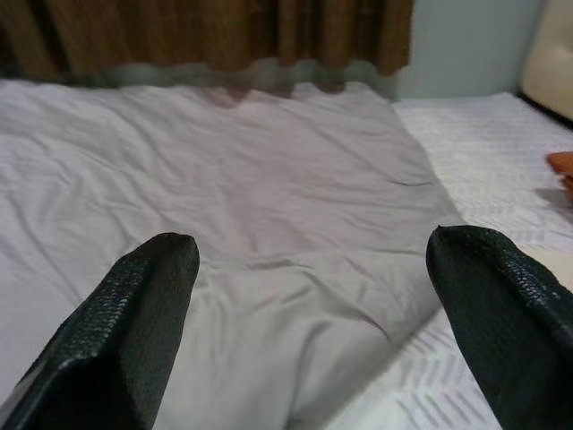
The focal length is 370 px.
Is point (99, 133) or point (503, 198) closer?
point (503, 198)

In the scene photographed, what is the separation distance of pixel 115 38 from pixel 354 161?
2.387 feet

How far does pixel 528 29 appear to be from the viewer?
956 millimetres

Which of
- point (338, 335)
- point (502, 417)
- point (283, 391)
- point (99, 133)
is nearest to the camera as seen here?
point (502, 417)

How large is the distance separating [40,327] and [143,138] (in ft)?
1.605

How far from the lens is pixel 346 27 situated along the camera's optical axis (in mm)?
871

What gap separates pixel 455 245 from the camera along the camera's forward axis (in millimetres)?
86

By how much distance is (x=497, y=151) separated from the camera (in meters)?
0.780

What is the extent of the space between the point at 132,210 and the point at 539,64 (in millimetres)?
1034

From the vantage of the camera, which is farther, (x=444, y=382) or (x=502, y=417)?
(x=444, y=382)

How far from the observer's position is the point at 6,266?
0.472 m

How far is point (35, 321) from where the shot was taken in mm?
403

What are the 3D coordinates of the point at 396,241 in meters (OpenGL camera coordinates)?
(0.152, -0.038, -0.507)

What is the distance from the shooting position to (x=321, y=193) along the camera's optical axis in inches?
24.65

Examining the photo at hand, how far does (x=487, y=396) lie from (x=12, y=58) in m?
1.257

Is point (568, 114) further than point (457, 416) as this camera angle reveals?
Yes

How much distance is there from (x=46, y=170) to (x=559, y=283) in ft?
2.596

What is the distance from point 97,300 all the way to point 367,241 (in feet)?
1.547

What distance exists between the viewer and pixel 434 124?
2.960ft

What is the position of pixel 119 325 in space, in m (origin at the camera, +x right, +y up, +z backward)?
(-0.028, -0.019, -0.060)

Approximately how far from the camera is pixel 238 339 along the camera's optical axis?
1.081 ft

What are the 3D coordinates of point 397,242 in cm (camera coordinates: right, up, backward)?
(15.3, -3.9, -50.4)

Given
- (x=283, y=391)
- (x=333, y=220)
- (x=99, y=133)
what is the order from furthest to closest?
(x=99, y=133) > (x=333, y=220) > (x=283, y=391)
